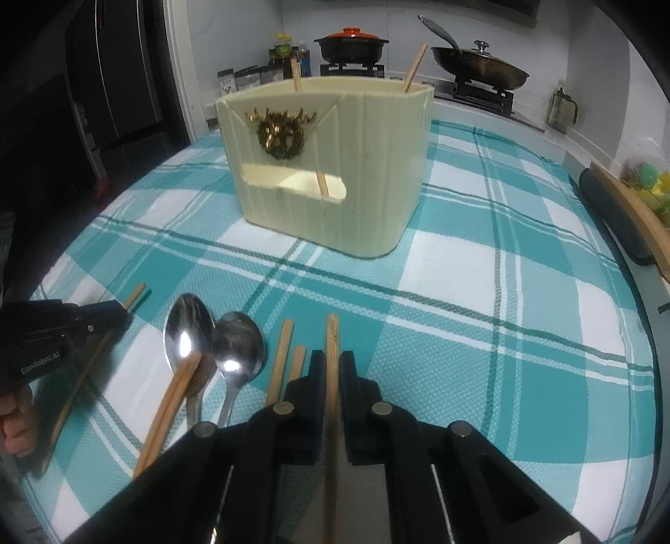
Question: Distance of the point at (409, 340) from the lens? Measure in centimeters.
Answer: 15.4 cm

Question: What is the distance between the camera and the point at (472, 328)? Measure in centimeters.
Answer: 15.5 cm

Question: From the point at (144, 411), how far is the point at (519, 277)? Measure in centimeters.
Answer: 30.7 cm

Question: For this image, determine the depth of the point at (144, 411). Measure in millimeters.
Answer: 124 mm

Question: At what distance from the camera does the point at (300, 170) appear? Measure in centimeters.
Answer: 16.3 cm

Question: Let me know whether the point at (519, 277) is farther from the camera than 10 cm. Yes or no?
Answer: Yes

